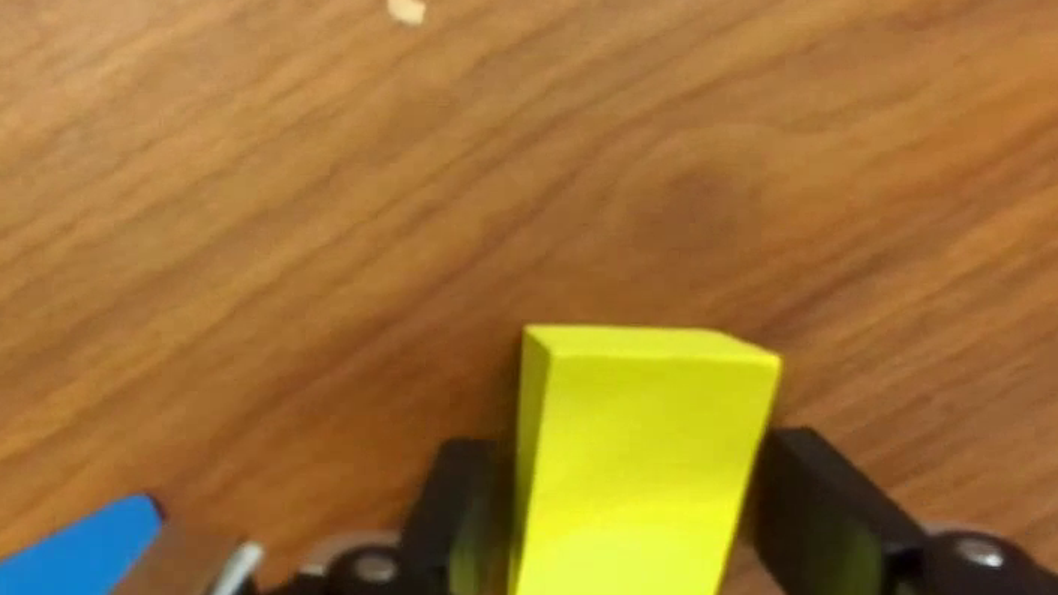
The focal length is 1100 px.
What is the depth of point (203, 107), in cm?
15.2
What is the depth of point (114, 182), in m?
0.153
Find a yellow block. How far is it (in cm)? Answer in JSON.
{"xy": [637, 531], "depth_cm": 14.6}
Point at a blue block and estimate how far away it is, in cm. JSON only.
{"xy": [60, 589], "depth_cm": 15.3}
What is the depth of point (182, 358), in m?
0.158
